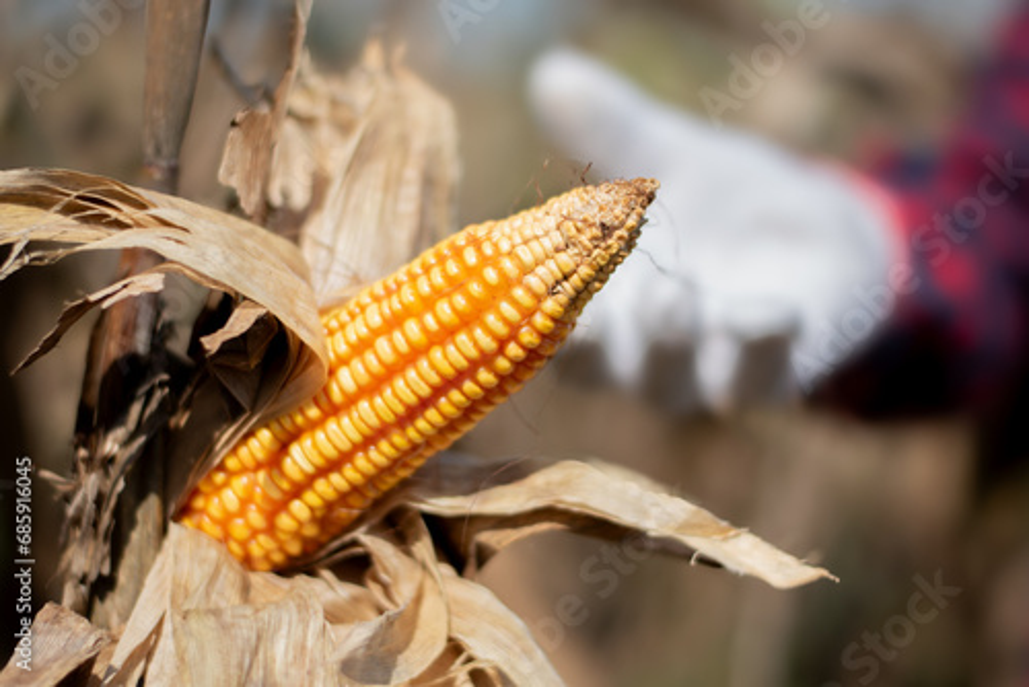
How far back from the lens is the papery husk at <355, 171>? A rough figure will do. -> 412 millimetres.
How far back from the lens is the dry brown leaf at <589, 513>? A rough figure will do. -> 364 millimetres.
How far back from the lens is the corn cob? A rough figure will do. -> 334 millimetres.
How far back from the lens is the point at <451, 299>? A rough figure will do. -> 331 millimetres.
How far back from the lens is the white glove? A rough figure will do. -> 623 millimetres.
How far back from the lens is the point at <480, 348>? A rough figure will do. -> 329 millimetres.
